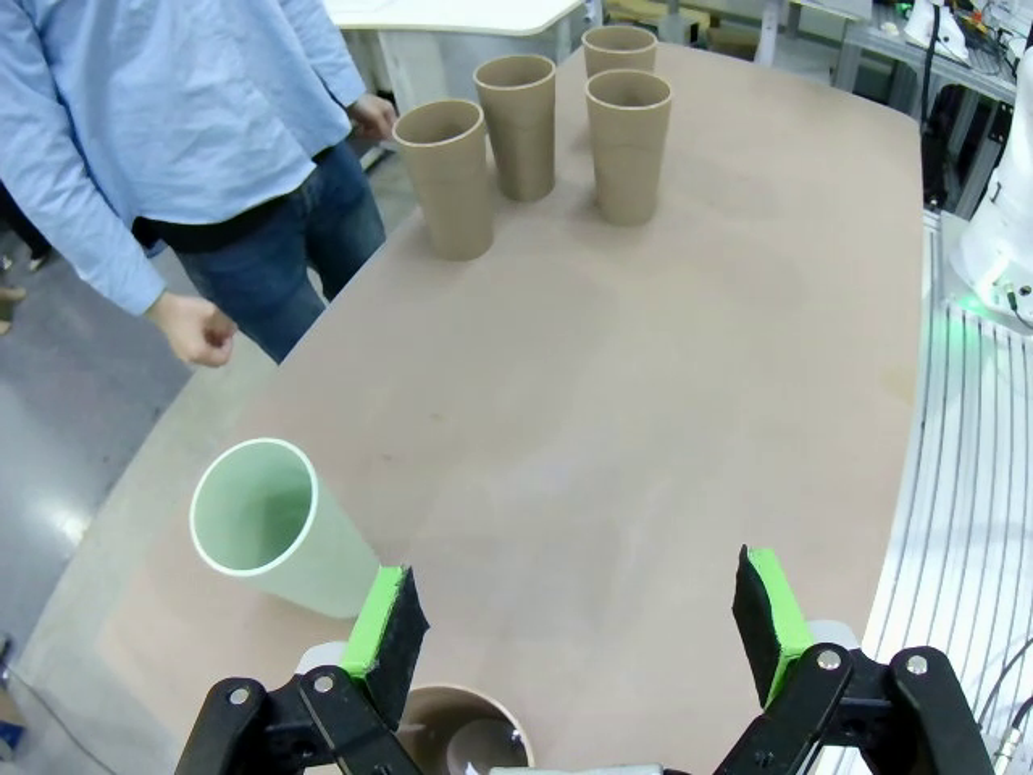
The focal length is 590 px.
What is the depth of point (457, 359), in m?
0.558
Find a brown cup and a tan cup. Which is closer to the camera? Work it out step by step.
Brown cup: pixel (522, 162), depth: about 62.1 cm
Tan cup: pixel (460, 189), depth: about 54.7 cm
Depths: 54.7 < 62.1
Closer: tan cup
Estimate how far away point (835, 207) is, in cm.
63.6
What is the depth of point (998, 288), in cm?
67.7
